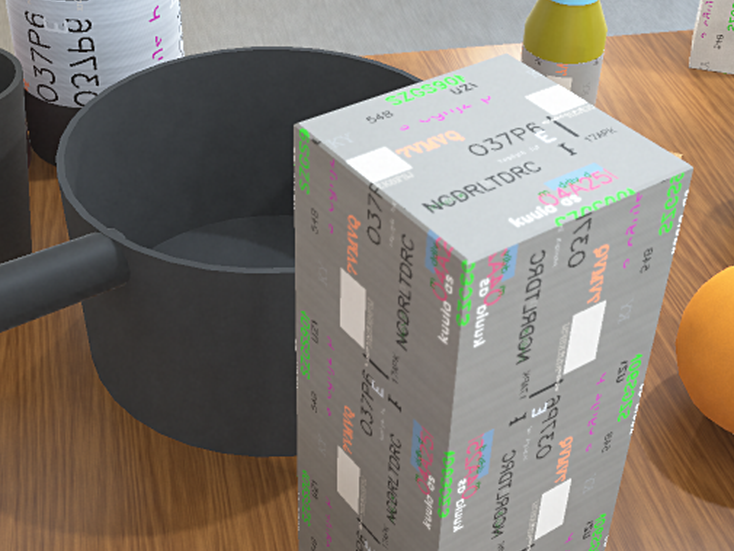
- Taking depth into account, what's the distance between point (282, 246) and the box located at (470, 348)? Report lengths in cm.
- 32.1 centimetres.
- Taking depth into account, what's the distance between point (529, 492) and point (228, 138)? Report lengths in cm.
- 29.9 centimetres.
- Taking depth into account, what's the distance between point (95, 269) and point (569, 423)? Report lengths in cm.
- 18.9 centimetres.
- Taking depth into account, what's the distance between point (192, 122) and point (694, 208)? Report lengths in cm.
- 26.2 centimetres.
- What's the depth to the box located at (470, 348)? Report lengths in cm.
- 27.2 centimetres.
